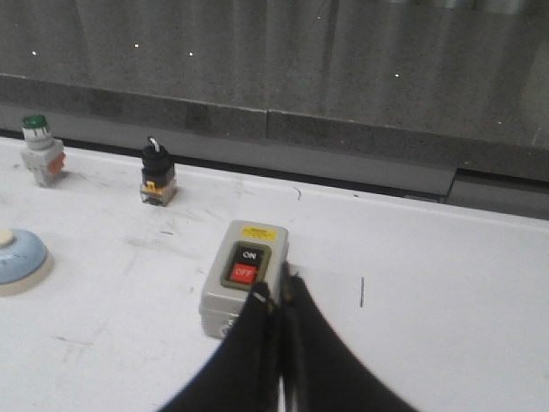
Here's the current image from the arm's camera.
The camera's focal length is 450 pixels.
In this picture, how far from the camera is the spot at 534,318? 41.1 centimetres.
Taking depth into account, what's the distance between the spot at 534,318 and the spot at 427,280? 9.4 centimetres.
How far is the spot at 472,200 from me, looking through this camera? 54.2 centimetres.
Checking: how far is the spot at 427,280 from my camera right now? 44.0 centimetres.
